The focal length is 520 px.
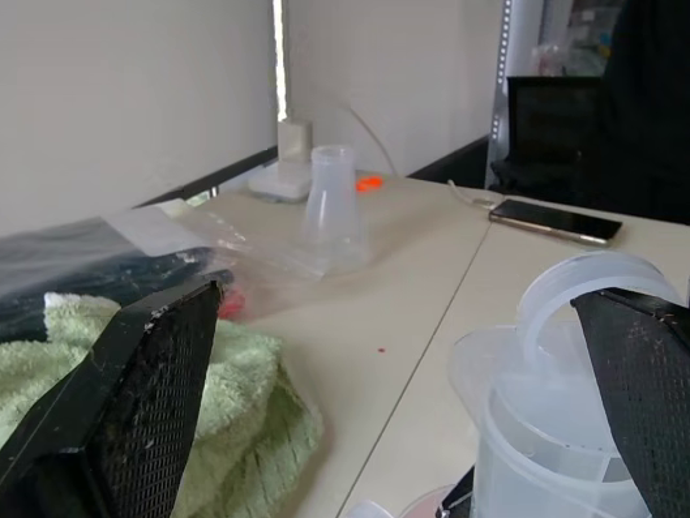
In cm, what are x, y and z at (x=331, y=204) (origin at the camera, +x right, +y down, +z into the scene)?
(-1.4, -5.9, 55.6)

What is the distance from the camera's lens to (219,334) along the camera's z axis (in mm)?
415

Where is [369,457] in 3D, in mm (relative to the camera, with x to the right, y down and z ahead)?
(17, 136, 353)

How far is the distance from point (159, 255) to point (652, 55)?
2.654ft

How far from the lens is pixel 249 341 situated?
417 millimetres

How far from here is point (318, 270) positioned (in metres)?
0.50

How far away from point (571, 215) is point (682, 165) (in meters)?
0.23

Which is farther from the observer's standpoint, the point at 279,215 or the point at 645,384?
the point at 279,215

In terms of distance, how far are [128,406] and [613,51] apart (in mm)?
984

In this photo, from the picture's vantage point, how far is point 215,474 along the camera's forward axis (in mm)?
298

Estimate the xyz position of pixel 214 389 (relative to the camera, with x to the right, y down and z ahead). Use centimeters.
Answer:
(-8.3, 8.3, 32.7)

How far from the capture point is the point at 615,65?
0.84m

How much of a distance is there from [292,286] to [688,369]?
0.49 meters

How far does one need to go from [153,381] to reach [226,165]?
104.1 cm

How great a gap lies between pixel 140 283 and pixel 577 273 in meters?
0.38

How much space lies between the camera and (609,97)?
84.9cm

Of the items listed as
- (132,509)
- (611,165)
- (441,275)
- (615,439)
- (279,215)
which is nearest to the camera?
(132,509)

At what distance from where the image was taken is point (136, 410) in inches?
2.62

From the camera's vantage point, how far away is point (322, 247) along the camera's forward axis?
0.57m

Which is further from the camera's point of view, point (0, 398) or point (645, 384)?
point (0, 398)

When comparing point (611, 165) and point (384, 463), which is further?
point (611, 165)

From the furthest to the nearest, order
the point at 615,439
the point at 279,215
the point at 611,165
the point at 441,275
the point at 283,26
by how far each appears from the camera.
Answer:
the point at 283,26 > the point at 611,165 > the point at 279,215 > the point at 441,275 > the point at 615,439

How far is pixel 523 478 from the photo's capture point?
11.4cm
